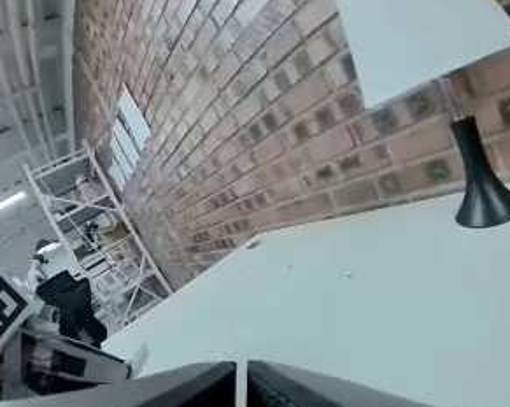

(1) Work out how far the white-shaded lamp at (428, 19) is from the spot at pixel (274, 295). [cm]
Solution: 41.3
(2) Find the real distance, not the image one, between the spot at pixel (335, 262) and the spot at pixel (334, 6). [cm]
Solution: 46.5
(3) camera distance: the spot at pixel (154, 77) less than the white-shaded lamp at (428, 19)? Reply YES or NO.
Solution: NO
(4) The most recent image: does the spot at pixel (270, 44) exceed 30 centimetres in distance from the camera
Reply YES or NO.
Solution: YES
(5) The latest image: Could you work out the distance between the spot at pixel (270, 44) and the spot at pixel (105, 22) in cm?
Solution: 101.8
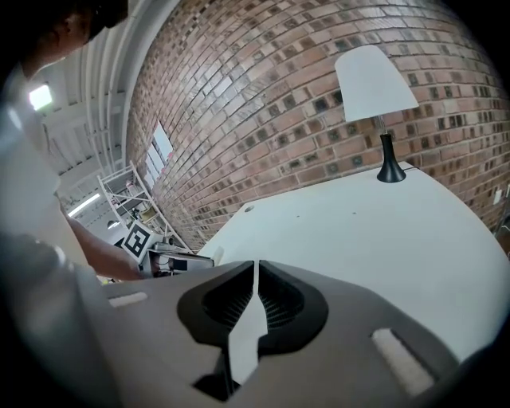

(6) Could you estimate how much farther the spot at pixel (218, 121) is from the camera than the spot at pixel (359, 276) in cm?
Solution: 39.6
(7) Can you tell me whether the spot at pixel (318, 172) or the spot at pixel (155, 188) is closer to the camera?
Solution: spot at pixel (318, 172)
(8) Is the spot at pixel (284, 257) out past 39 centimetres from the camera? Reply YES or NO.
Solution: NO
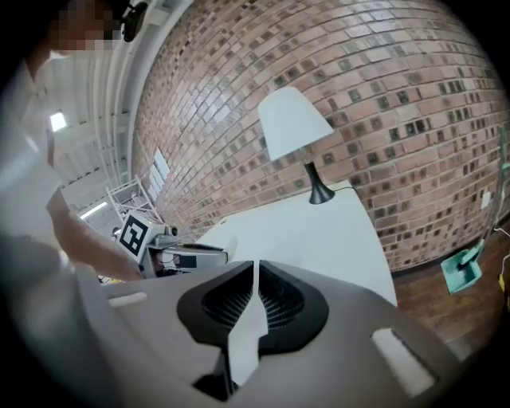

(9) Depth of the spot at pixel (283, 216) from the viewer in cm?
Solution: 43.6
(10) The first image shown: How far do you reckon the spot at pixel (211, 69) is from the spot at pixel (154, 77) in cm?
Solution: 36.2
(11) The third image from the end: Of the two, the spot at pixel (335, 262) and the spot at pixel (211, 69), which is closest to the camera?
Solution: spot at pixel (335, 262)
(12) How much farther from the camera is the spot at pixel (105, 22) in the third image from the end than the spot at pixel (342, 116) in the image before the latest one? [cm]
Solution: 73.1
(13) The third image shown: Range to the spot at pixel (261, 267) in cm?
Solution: 9.8
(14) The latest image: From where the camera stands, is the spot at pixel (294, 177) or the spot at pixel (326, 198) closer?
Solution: spot at pixel (326, 198)
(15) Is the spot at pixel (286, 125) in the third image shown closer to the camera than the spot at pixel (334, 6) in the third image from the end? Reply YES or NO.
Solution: YES
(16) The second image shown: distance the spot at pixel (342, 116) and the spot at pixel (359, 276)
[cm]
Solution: 48.0
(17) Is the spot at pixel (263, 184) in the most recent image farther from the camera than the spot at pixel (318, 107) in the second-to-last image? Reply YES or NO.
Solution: YES
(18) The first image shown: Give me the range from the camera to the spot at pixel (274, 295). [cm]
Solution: 41.6
